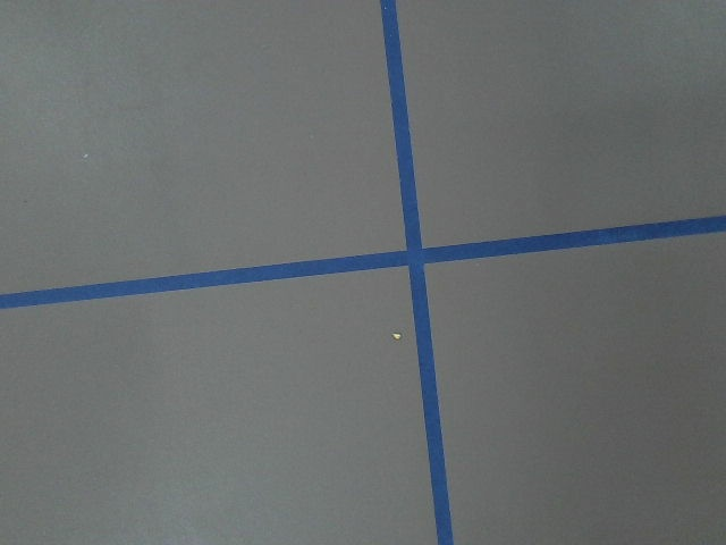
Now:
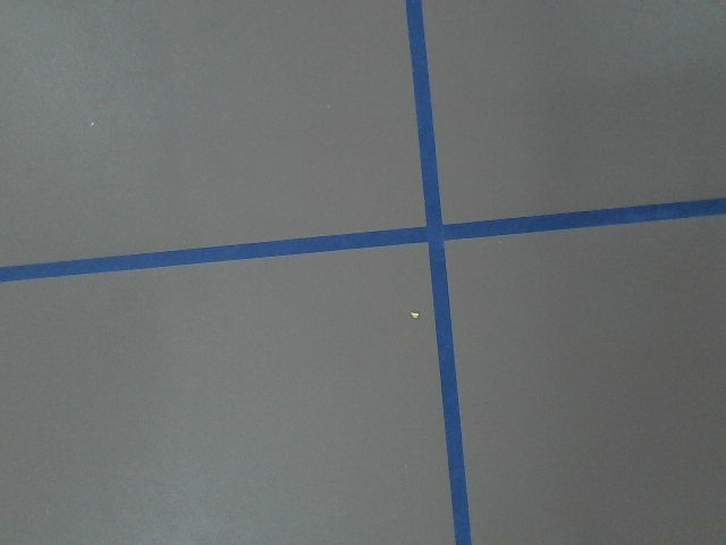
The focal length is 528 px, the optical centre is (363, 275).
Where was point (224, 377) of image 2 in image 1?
[213, 398]
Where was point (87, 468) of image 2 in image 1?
[82, 489]
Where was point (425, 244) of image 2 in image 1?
[406, 268]
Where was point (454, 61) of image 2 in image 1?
[430, 92]
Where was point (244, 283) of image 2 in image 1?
[232, 307]
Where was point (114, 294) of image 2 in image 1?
[107, 319]
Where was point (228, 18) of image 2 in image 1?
[215, 54]
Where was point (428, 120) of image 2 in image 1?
[406, 149]
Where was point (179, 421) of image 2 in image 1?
[171, 442]
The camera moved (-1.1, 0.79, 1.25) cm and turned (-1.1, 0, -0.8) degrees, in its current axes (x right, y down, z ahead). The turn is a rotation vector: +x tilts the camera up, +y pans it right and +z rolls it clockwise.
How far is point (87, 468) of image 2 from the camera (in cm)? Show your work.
Match in image 1: (82, 489)
Lens distortion: small
Without the rotation = (82, 489) rotated by (1.1, 0, 0.8) degrees = (81, 473)
Shift in x = 81 - 87 = -6 px, too small to triangulate
Depth ~ 35.5 cm
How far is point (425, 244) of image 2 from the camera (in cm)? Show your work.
Match in image 1: (406, 268)
Lens distortion: small
Without the rotation = (406, 268) rotated by (1.1, 0, 0.8) degrees = (406, 258)
Shift in x = 406 - 425 = -19 px
Pixels from centre = 406 - 363 = 43 px
Depth = (focal length * move right - pixels from centre * move ahead) / shift = (528 * (-1.1) - 43 * 1.25) / (-19) = (-580.8 - 53.75) / (-19) = -634.55 / (-19) = 33.4 cm
